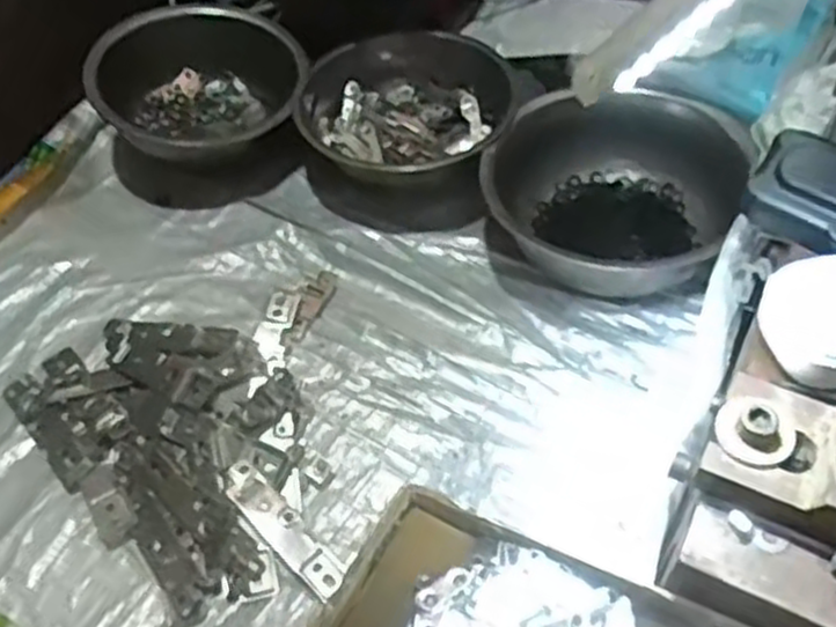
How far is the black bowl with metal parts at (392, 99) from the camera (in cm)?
61.9
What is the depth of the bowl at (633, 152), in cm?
55.5
